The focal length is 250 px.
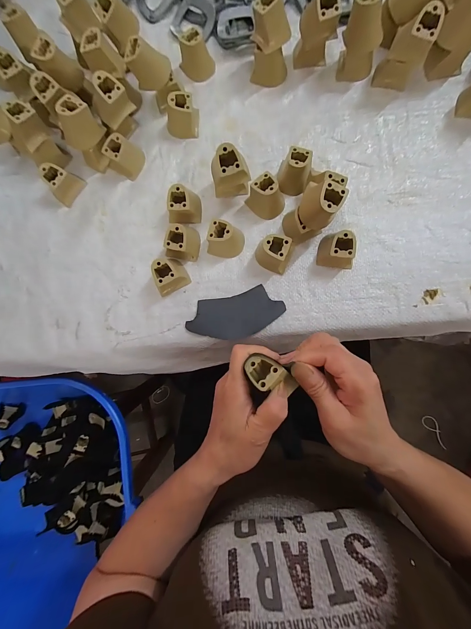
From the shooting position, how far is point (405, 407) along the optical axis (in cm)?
100.0

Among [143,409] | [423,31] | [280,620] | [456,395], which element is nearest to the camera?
[280,620]

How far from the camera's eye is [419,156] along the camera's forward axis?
1.072 feet

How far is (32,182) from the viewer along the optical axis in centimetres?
37.2

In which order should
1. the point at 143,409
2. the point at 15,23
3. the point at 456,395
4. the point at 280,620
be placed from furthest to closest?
the point at 456,395, the point at 143,409, the point at 15,23, the point at 280,620

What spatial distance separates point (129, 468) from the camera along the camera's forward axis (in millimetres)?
424

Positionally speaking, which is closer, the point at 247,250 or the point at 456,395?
the point at 247,250

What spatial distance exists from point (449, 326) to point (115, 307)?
44.1cm

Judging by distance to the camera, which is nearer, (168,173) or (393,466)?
(393,466)

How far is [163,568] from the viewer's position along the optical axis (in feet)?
0.803

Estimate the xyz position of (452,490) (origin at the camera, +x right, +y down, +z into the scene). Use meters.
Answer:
(0.195, 0.158, 0.228)

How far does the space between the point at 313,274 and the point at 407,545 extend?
275 mm

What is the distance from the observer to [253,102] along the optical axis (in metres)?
0.358

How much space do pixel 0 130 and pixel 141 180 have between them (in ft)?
0.613

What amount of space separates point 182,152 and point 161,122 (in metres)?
0.057

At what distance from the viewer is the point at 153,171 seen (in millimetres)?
355

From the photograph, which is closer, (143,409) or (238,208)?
(238,208)

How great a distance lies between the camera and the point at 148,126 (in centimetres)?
36.5

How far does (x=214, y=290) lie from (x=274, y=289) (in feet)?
0.255

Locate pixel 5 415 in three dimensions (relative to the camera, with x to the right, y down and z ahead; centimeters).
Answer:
(-49.8, 21.9, 54.9)

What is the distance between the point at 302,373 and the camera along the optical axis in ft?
0.691

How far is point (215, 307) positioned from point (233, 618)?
0.877ft

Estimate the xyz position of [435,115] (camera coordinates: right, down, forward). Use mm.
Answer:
(262, -260, 332)
